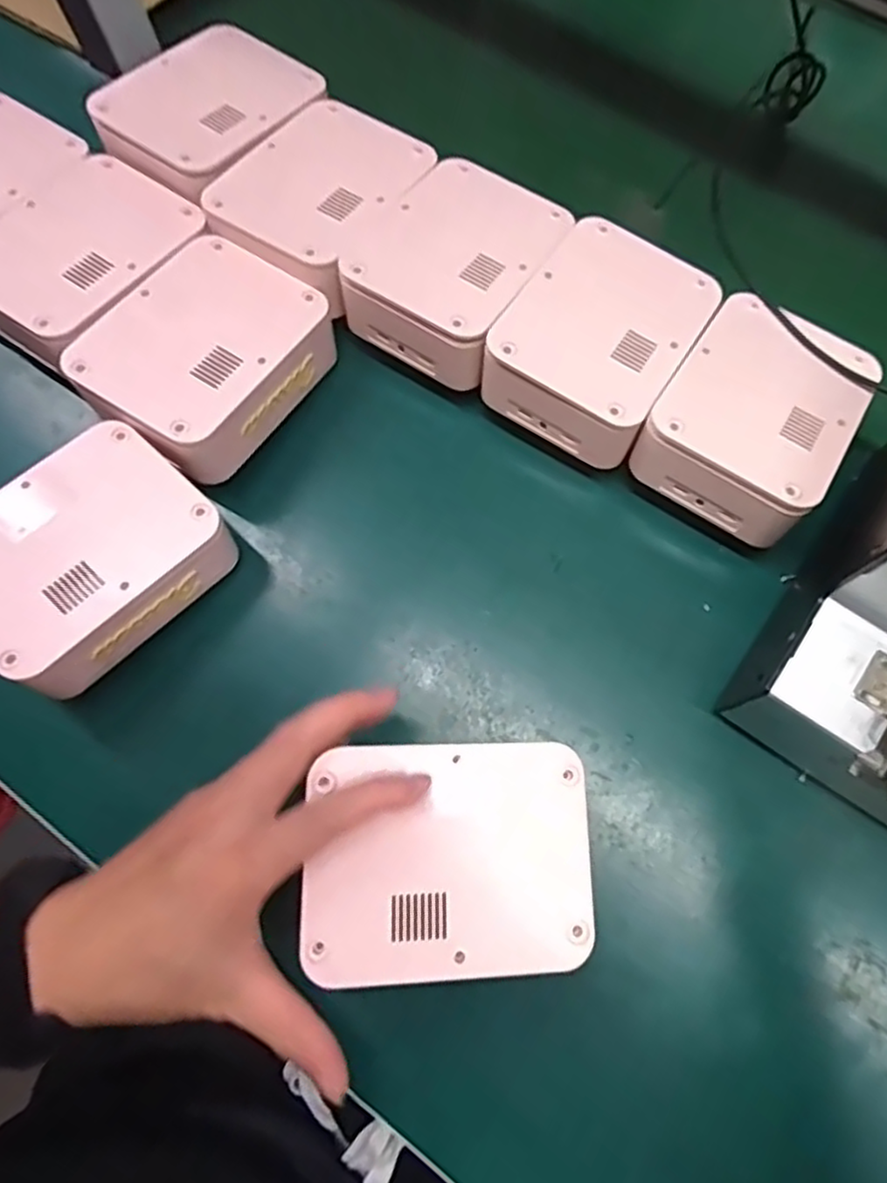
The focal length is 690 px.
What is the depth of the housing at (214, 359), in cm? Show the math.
Edges: (281, 270), (133, 428)
Real size ≈ 12.7 cm
Size in the image = √((281 - 133)² + (428 - 270)²) = 216 px
Distance = focal length × real size / size in the image = 690 × 12.7 / 216 = 40.6 cm
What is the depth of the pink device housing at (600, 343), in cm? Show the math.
Edges: (649, 243), (532, 433)
Real size ≈ 13.4 cm
Size in the image = √((649 - 532)² + (433 - 243)²) = 223 px
Distance = focal length × real size / size in the image = 690 × 13.4 / 223 = 41.5 cm
